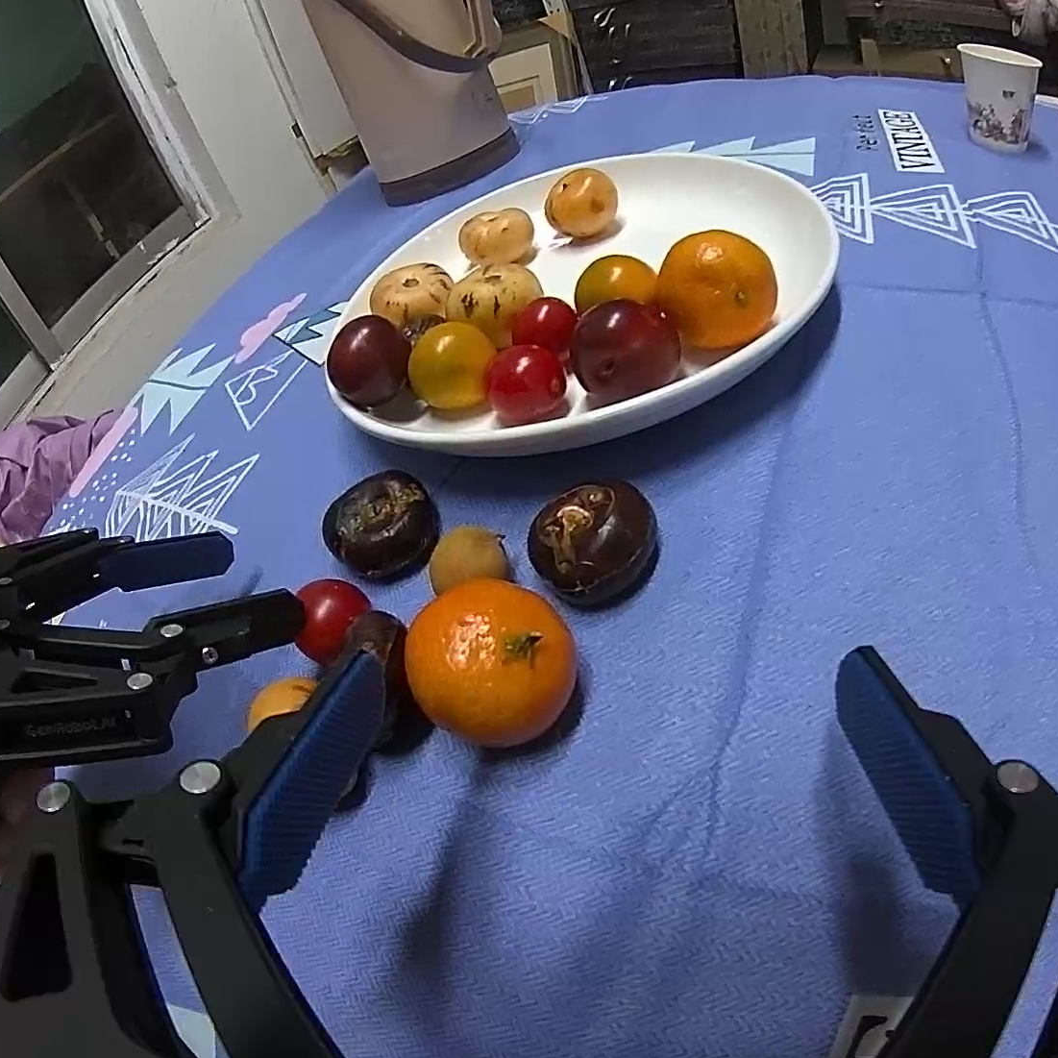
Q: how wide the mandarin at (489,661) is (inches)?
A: 1.8 in
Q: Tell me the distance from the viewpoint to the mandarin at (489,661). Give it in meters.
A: 0.138 m
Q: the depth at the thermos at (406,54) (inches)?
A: 15.5 in
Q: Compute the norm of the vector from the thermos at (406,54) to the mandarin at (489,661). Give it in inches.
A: 20.5 in
